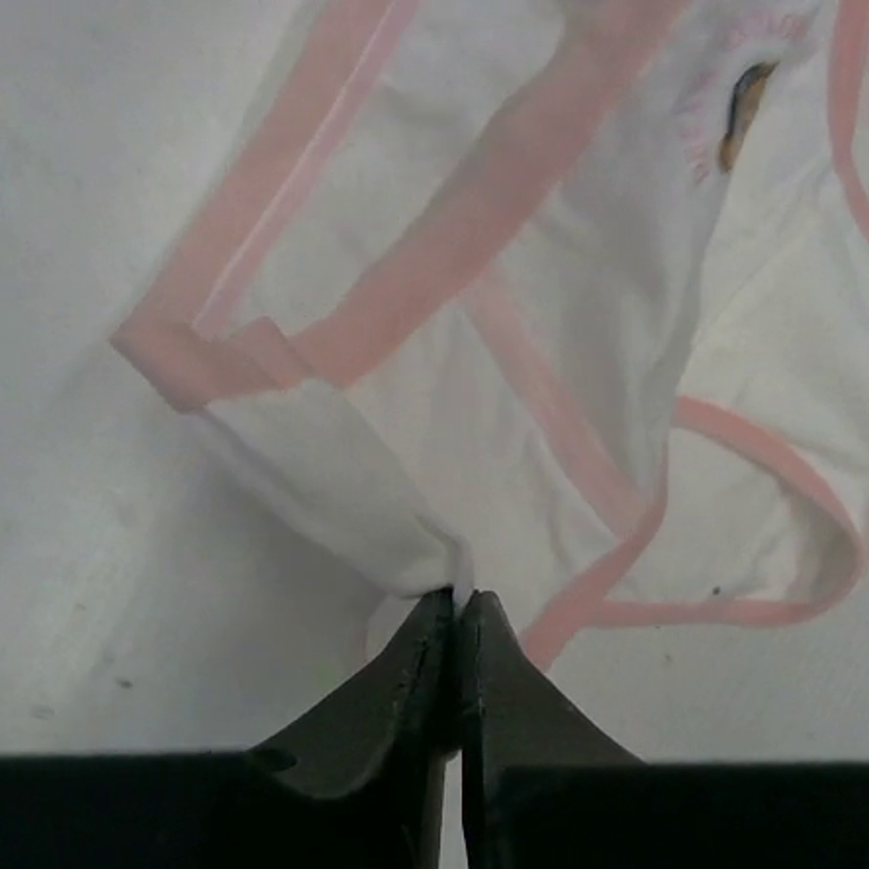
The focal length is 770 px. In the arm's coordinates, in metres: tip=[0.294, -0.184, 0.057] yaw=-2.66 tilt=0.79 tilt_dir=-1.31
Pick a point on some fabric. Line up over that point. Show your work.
Fabric: at (595, 376)
Where the gripper would land: (445, 578)
Gap right in the picture ≈ 0.041 m
Gap up in the picture ≈ 0.045 m
Picture right, in the arm's axes = (cos(yaw), sin(yaw)) = (cos(-2.66), sin(-2.66)) = (-0.886, -0.463)
Picture up, in the arm's axes = (-sin(yaw), cos(yaw)) = (0.463, -0.886)
Move = gap right × picture right + gap up × picture up = 0.041 × (-0.886, -0.463) + 0.045 × (0.463, -0.886) = (-0.015, -0.059) m
Target = tip + move = (0.294, -0.184) + (-0.015, -0.059) = (0.279, -0.243) m
Distance to move = √((-0.015)² + (-0.059)²) = 0.061 m
Lined up before the move (within 0.02 m)? 0.061 ≥ 0.02, so no
